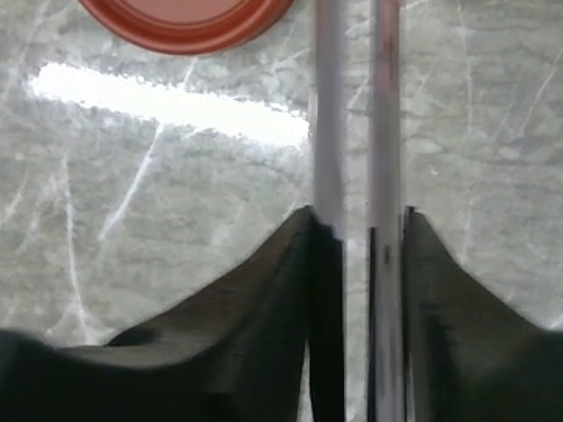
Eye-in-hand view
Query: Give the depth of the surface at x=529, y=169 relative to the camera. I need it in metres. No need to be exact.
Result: The surface at x=529, y=169 lies at roughly 0.27 m from the camera.
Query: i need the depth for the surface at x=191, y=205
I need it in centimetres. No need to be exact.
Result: Looking through the camera, the surface at x=191, y=205 is about 33 cm away.
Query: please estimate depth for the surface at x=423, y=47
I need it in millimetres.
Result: The surface at x=423, y=47 sits 265 mm from the camera.
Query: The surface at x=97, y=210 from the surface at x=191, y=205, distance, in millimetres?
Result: The surface at x=97, y=210 and the surface at x=191, y=205 are 52 mm apart.
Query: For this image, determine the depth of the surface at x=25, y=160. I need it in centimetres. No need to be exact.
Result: From the lens, the surface at x=25, y=160 is about 34 cm away.
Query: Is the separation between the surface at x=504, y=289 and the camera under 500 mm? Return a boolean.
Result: True
